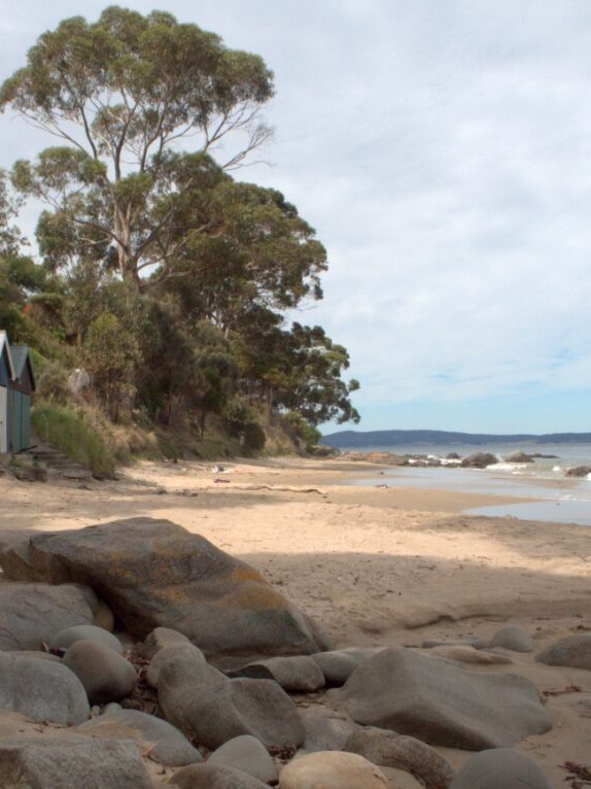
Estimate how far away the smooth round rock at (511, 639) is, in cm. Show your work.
Endpoints: (490, 639), (534, 646)
True size ≈ 32.7 cm
Size in the image = √((534 − 490)² + (646 − 639)²) = 45 px
Focal length ≈ 830 px
Depth = focal length × true size / size in the image = 830 × 32.7 / 45 = 603.1 cm
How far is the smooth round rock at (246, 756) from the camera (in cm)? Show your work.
Endpoints: (209, 755), (277, 778)
True size ≈ 31.0 cm
Size in the image = √((277 − 209)² + (778 − 755)²) = 72 px
Depth = focal length × true size / size in the image = 830 × 31.0 / 72 = 357.4 cm
